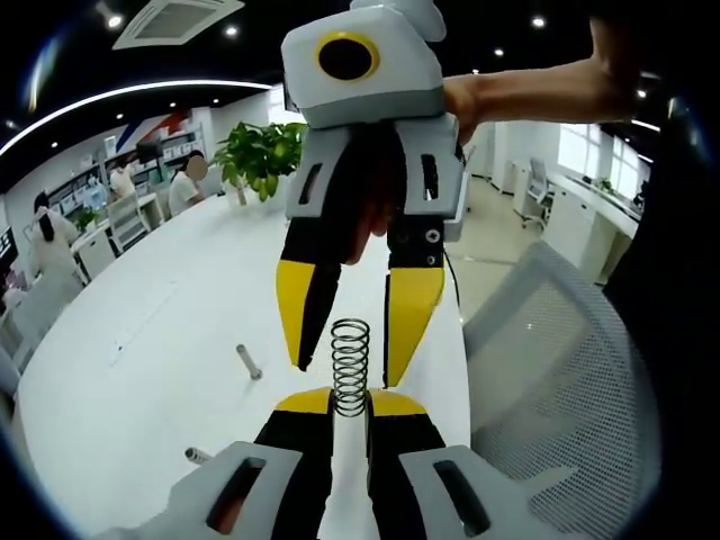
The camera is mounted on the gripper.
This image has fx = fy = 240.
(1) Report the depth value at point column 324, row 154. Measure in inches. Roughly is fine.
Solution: Depth: 4 in.
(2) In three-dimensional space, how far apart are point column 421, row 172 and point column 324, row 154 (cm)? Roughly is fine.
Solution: 5 cm
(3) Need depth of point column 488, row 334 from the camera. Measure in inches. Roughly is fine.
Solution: Roughly 11 in.
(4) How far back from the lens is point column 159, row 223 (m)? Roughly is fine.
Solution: Approximately 2.21 m.
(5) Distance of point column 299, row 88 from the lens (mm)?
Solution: 86 mm from the camera.
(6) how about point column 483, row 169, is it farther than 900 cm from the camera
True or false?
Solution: False
